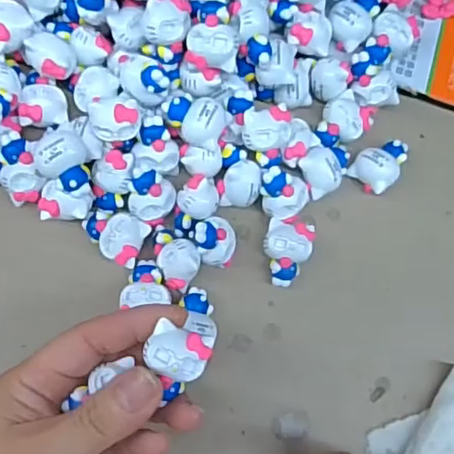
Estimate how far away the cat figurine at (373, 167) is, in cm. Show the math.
Opposite edges: (405, 143), (366, 192)
Real size ~ 3.5 cm
Apparent size = sqrt((405 - 366)**2 + (192 - 143)**2) = 63 px
Focal length ~ 590 px
Distance from the camera = focal length * real size / apparent size = 590 * 3.5 / 63 = 32.8 cm
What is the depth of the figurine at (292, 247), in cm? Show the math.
Opposite edges: (288, 217), (288, 287)
Real size ~ 3.8 cm
Apparent size = 287 - 217 = 70 px
Distance from the camera = focal length * real size / apparent size = 590 * 3.8 / 70 = 32.0 cm
